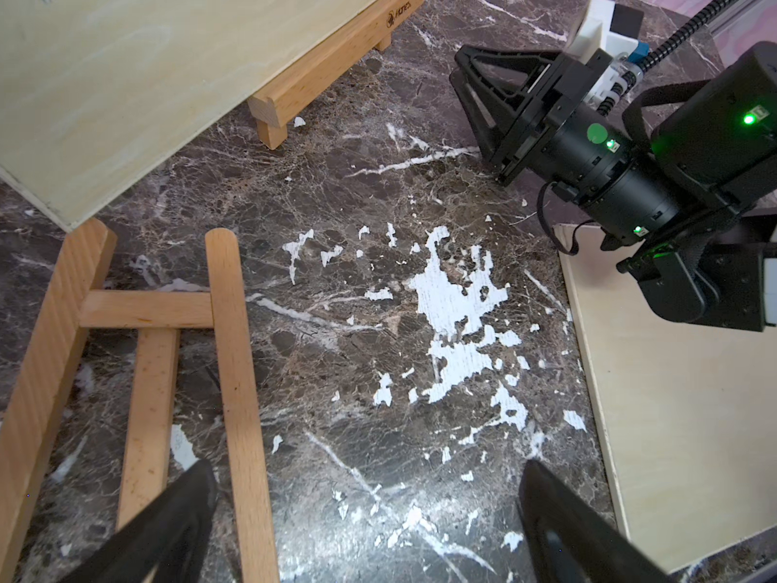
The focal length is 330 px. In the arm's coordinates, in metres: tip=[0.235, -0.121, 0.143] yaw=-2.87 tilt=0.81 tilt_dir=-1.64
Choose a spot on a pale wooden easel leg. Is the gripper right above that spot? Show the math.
Pale wooden easel leg: pixel (6, 499)
Where the gripper would land: (300, 429)
Offset right in the image: about -0.136 m
Offset up in the image: about -0.021 m
Image right, in the arm's axes = (cos(yaw), sin(yaw)) = (cos(-2.87), sin(-2.87)) = (-0.963, -0.268)
Image up, in the arm's axes = (-sin(yaw), cos(yaw)) = (0.268, -0.963)
Move = offset right * image right + offset up * image up = -0.136 * (-0.963, -0.268) + (-0.021) * (0.268, -0.963) = (0.125, 0.057) m
New position = tip + move = (0.235, -0.121) + (0.125, 0.057) = (0.360, -0.064) m
Length of the move = sqrt(0.125^2 + 0.057^2) = 0.137 m
Lined up (within 0.02 m)? 0.137 >= 0.02, so no
